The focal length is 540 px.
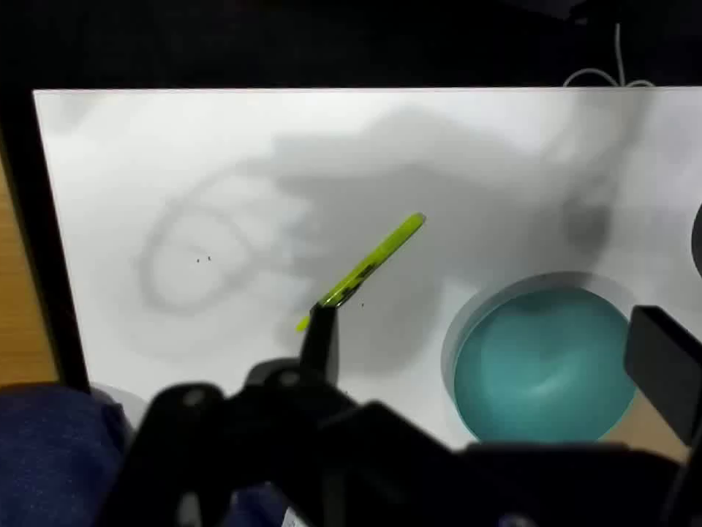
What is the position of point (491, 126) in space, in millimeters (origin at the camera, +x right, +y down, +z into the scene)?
(122, -119, 461)

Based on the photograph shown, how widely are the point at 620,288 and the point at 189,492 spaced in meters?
0.515

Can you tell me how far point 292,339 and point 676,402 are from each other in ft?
1.363

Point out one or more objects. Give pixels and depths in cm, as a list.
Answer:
- pen (368, 265): 49.5 cm

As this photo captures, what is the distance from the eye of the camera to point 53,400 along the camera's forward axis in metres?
0.494

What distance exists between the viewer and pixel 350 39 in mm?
1143

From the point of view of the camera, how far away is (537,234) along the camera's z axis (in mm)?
493

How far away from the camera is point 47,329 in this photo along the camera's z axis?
50.6cm

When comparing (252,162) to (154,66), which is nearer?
(252,162)

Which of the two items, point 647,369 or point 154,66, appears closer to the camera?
point 647,369

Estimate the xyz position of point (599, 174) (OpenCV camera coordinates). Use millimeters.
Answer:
(226, -81, 475)

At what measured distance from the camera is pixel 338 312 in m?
0.512

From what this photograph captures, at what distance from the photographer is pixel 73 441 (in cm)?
47.4

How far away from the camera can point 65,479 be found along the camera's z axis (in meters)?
0.456

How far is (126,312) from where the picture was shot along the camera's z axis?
1.661 ft

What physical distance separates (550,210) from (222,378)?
35.0 cm

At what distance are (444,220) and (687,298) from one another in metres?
0.261
